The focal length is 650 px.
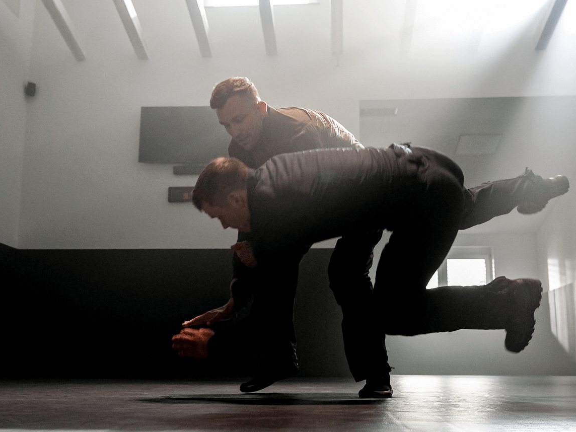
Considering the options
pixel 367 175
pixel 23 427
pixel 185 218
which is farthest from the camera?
pixel 185 218

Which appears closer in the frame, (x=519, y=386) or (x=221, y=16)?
(x=519, y=386)

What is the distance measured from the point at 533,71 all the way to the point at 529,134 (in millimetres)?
1534

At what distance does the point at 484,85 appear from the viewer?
16.6 feet

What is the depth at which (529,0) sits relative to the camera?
5060mm

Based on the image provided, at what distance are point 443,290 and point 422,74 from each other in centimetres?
360

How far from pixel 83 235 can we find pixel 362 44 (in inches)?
103

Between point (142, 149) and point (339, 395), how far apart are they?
3.22 metres

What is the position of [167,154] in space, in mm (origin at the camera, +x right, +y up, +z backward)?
(-924, 472, -4965)

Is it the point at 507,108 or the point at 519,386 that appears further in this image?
the point at 507,108

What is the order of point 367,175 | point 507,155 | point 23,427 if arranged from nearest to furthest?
point 23,427
point 367,175
point 507,155

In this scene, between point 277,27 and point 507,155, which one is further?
point 507,155

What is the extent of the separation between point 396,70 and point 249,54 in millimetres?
1145

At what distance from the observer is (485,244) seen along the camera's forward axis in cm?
957

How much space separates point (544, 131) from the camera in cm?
644

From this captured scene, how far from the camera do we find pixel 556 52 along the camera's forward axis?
5.07m

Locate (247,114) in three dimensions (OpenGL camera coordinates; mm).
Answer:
(-129, 326, -2090)

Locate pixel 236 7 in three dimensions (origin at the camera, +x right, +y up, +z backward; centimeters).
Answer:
(-40, 162, -509)

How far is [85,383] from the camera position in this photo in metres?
3.44

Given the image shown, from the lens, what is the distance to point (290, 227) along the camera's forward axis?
1.61 m

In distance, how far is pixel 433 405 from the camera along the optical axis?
1821 millimetres

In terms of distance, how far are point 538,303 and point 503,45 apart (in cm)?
376

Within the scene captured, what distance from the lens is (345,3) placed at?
5126 mm
